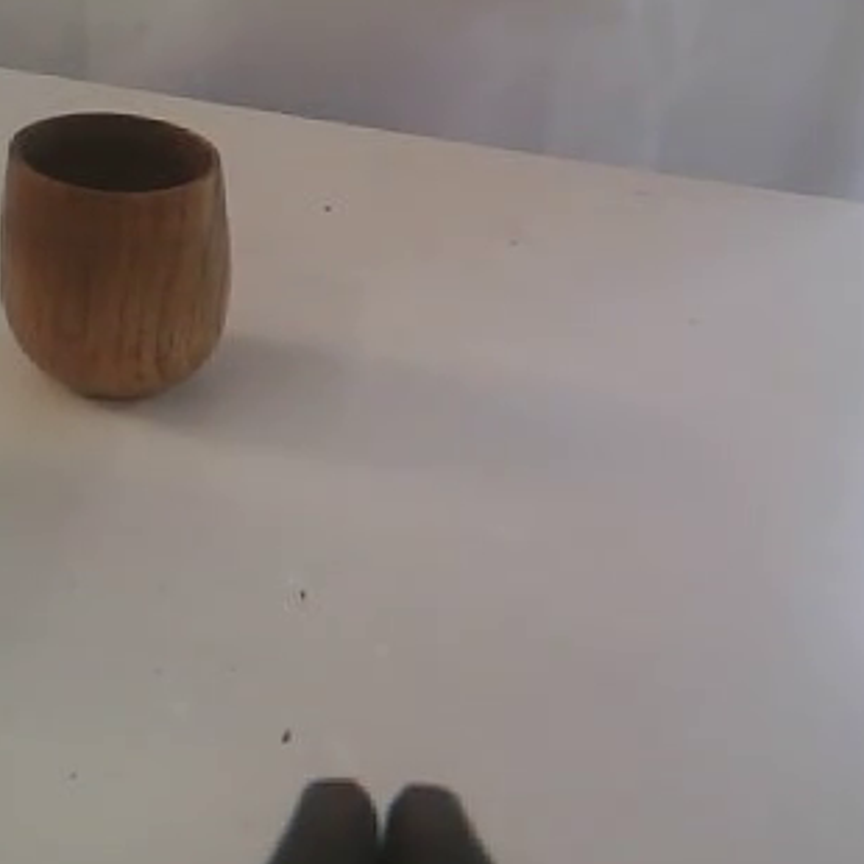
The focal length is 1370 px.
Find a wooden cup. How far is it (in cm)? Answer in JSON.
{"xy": [112, 227], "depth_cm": 41.9}
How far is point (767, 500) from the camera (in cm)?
47.1
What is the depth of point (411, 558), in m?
0.421
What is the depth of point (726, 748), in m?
0.366
